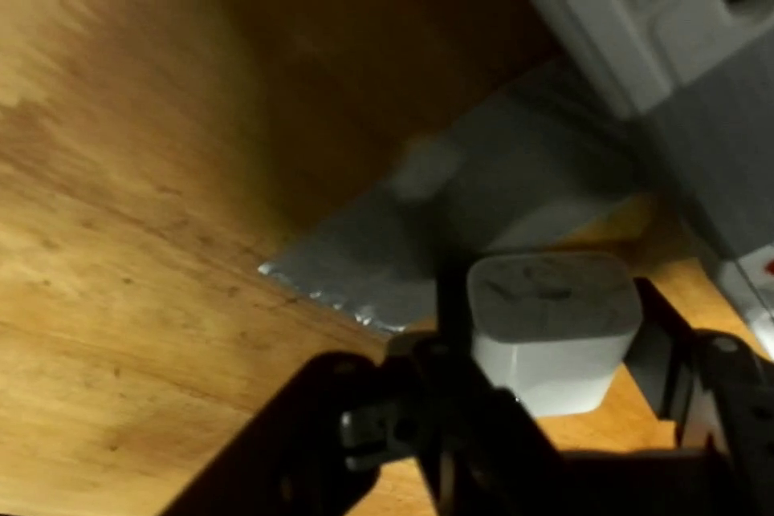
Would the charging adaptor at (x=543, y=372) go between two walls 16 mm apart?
no

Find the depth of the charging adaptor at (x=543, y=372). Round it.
Close to 15 cm.

